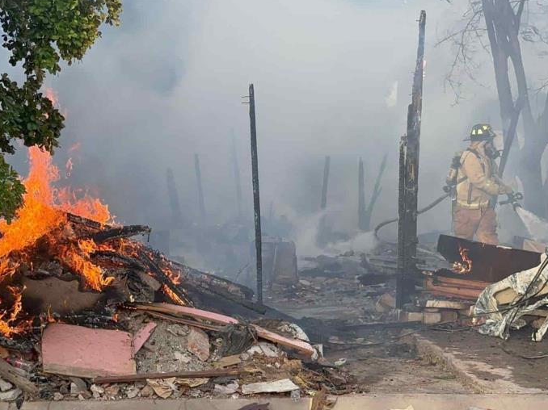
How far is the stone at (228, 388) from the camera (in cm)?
664.8
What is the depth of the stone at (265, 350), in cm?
736.3
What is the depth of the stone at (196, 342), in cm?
721.5
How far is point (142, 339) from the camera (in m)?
7.113
